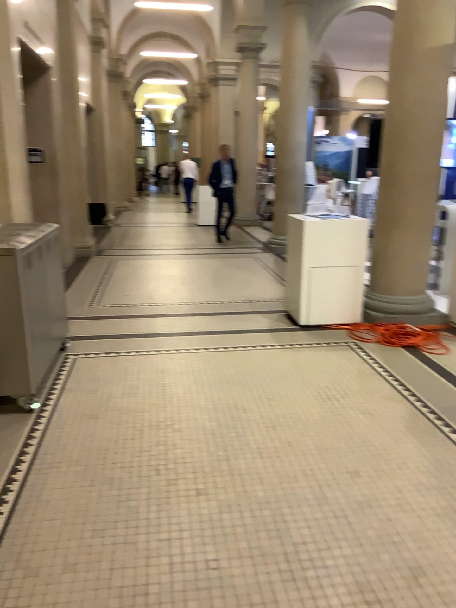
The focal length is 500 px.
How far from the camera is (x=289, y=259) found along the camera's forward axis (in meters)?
4.89

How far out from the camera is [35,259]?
3.40 m

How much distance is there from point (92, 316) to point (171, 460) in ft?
8.43

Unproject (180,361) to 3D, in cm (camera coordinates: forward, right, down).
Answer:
(387, -36, 49)

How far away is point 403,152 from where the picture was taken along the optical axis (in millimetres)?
4430

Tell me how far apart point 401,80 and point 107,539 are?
4158 millimetres

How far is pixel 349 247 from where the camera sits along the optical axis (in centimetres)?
460

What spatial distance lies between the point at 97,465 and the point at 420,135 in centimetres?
372

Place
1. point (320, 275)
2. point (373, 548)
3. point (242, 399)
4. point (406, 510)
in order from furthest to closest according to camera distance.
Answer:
point (320, 275) → point (242, 399) → point (406, 510) → point (373, 548)

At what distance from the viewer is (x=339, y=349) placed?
4137mm

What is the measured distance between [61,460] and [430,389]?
236cm

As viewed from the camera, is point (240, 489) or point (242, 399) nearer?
point (240, 489)

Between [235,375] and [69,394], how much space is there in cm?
114

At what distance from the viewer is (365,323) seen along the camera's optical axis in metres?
4.77

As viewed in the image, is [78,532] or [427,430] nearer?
[78,532]

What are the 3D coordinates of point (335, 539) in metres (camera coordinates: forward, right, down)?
(2.04, 0.43, 0.98)

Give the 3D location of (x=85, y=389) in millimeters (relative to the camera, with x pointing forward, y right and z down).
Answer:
(3355, -941, 613)

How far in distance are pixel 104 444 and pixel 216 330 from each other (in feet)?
6.66

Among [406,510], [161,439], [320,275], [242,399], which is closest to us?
[406,510]

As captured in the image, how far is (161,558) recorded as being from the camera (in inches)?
75.7

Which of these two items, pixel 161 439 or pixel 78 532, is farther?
pixel 161 439

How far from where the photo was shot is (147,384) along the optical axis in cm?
344

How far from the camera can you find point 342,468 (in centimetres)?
251
